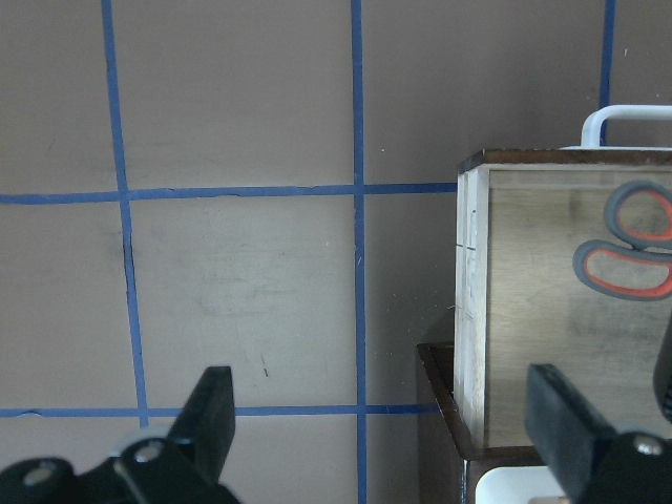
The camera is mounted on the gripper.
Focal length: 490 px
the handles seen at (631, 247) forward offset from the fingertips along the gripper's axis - 22.2 centimetres
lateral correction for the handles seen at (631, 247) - right
